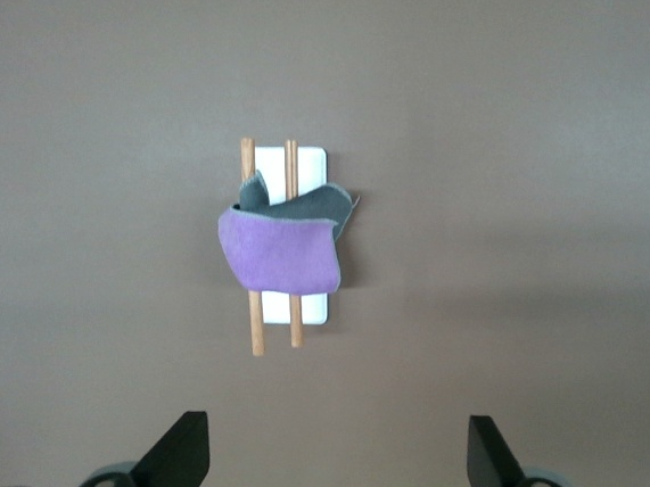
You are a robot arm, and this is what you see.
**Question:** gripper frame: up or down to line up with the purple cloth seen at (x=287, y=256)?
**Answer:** It's up.

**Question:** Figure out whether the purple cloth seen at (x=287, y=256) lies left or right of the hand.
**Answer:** My answer: left.

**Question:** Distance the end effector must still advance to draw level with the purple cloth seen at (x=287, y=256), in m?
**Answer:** 0.33 metres from the fingertips.

